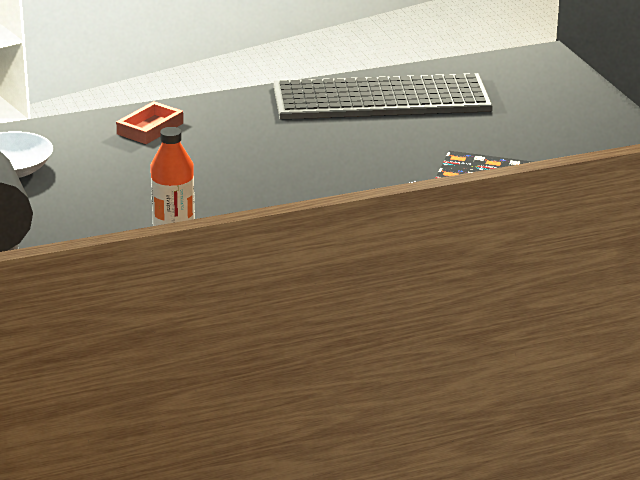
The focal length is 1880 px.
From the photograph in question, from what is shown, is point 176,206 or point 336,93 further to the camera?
point 336,93

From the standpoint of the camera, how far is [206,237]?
6.861ft

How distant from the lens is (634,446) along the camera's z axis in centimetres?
248.0

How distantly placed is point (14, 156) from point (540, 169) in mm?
1078

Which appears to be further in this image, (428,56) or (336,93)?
(428,56)

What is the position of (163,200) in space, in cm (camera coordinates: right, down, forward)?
(-22.5, -5.7, 270.4)

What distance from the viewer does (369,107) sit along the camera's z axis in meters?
3.14

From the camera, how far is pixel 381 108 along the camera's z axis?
3.13m

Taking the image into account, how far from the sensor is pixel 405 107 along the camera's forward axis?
3.14 meters

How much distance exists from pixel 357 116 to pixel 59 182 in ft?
1.73

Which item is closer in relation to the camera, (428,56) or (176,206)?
(176,206)

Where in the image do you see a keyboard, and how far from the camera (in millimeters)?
(381, 96), 3167 millimeters

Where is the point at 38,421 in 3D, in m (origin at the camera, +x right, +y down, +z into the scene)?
(-0.319, 0.205, 2.127)

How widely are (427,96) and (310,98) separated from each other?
0.648 feet

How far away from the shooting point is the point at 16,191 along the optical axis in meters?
2.49

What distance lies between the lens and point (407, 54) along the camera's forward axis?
18.255 ft

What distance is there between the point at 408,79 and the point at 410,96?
69mm

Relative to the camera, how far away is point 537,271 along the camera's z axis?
2282 millimetres
